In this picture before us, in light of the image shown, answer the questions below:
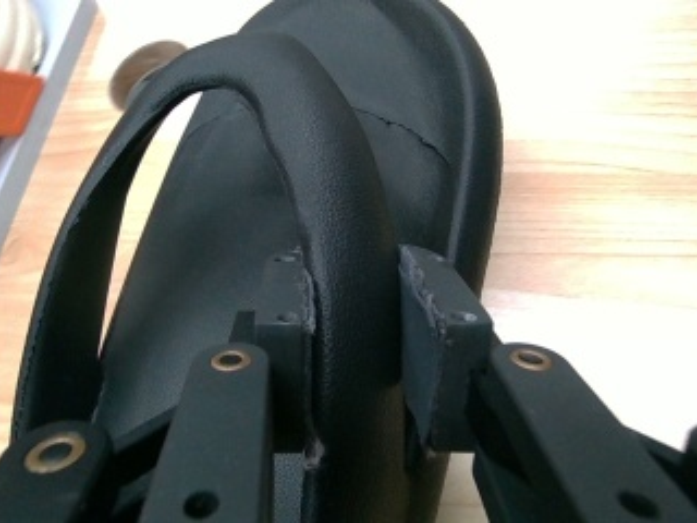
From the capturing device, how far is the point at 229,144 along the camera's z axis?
0.18 metres

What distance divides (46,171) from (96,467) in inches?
9.05

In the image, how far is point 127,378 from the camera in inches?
6.47

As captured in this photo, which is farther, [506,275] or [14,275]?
[14,275]

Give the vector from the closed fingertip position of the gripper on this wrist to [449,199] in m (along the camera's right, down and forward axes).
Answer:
(0.026, -0.023, 0.015)

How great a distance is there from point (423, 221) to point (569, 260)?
67mm

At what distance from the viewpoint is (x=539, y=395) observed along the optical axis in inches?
2.51

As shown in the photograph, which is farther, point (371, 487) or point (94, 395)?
point (94, 395)

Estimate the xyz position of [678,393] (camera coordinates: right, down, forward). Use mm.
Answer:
(98, 39, 147)

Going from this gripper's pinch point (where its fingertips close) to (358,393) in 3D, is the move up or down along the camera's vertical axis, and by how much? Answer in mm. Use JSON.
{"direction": "down", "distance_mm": 17}

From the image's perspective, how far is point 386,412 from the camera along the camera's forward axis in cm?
8.8

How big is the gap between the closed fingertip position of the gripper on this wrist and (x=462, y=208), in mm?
35

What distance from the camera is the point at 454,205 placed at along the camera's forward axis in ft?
0.41

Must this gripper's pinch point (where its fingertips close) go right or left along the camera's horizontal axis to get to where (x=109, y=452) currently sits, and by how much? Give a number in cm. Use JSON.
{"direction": "left", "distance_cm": 3.0}

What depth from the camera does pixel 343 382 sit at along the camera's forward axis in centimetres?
8.4

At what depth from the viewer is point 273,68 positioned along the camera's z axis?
0.11 meters

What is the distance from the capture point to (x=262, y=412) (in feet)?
0.20

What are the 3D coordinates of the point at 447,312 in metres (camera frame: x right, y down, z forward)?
(0.015, 0.008, 0.074)

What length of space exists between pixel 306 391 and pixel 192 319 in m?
0.10

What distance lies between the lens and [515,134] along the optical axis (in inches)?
7.54

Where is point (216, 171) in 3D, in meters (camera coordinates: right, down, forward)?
(-0.050, -0.034, 0.177)

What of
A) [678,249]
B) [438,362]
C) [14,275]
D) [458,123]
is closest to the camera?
[438,362]

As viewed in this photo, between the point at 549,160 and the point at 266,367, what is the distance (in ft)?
0.51

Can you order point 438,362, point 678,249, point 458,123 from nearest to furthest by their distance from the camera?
point 438,362
point 458,123
point 678,249

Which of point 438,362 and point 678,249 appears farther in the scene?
point 678,249

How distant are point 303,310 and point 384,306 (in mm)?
19

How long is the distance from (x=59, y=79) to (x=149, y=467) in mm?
262
